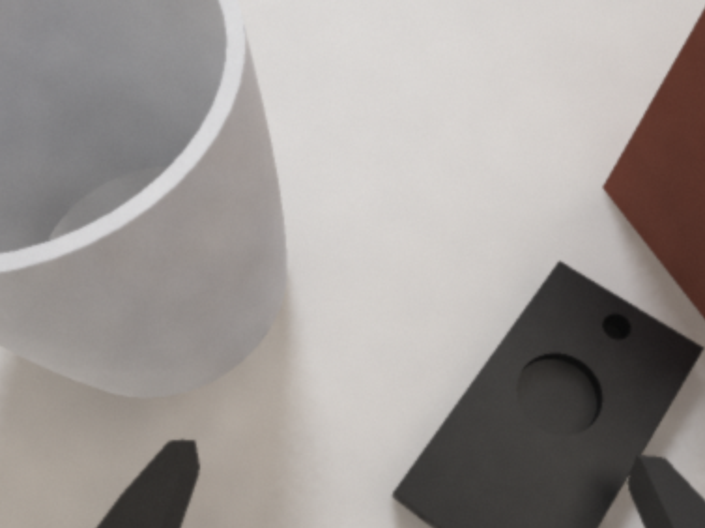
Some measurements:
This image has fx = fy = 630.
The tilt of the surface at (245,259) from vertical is 2 deg.
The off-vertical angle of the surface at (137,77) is 3 deg.
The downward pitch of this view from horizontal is 63 deg.
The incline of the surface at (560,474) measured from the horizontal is 0 deg.
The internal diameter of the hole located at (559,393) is 2 cm.
